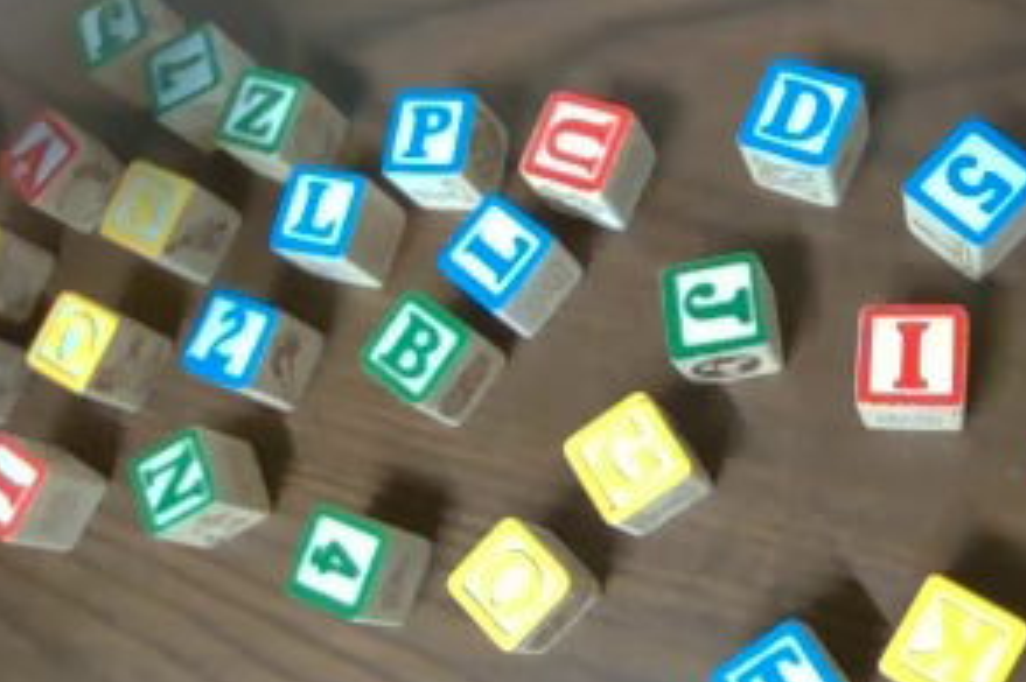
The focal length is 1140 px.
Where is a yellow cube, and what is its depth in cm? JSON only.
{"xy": [961, 641], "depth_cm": 30.1}
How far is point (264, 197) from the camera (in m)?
0.425
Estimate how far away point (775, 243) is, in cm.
36.8
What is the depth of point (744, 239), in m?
0.371
